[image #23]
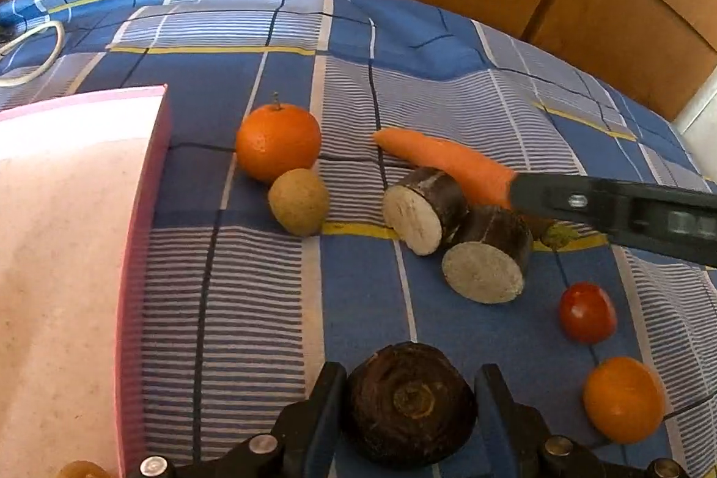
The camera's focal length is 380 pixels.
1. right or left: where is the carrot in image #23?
right
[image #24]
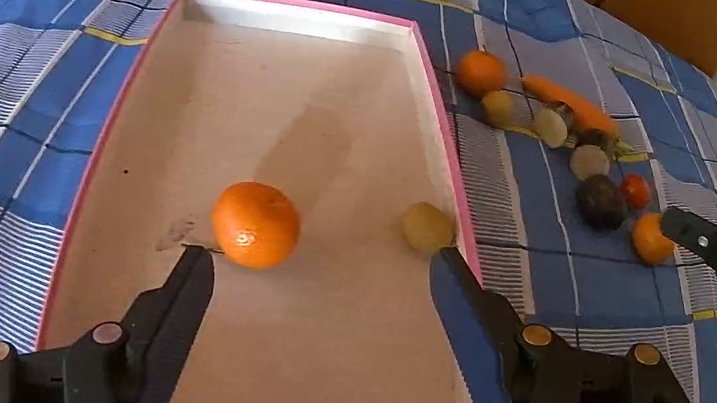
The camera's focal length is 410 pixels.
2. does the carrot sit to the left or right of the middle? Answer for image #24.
right
